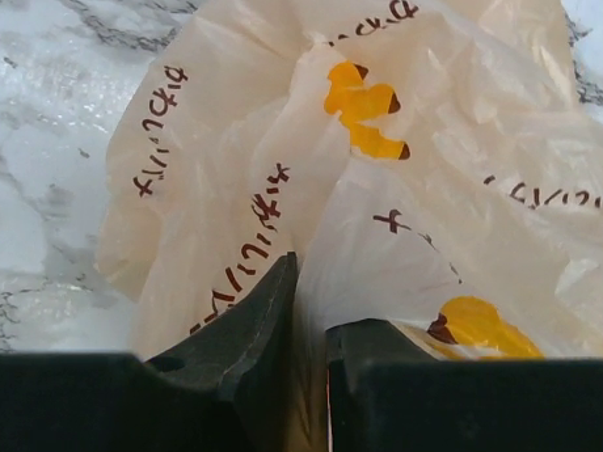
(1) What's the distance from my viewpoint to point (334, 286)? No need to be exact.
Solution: 12 cm.
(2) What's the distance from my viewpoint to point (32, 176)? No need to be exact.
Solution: 26 cm.
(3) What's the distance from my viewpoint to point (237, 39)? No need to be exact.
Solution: 17 cm.
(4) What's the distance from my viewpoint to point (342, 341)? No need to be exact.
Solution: 9 cm.
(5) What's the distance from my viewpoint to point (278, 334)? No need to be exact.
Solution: 10 cm.
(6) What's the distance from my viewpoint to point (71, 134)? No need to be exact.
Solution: 27 cm.
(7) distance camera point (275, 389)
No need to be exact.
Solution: 9 cm.
